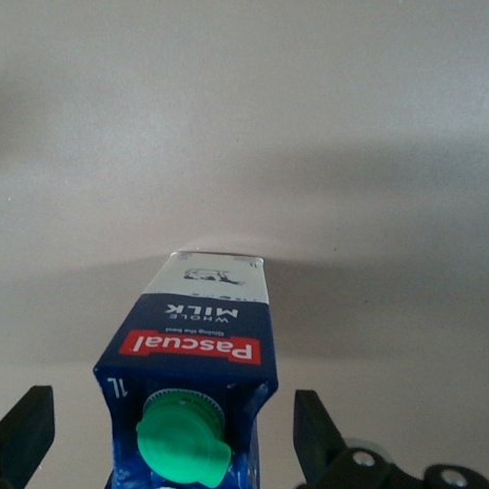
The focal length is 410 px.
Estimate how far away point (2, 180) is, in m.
0.336
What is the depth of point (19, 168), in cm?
33.2
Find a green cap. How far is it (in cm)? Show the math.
Position in the image: (179, 431)
Opposite edges: (178, 481), (191, 391)
Apparent size = √((191 − 178)² + (481 − 391)²) = 91 px
Actual size ≈ 3.3 cm
Depth = focal length × actual size / apparent size = 410 × 3.3 / 91 = 14.9 cm
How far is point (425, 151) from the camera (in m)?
0.297
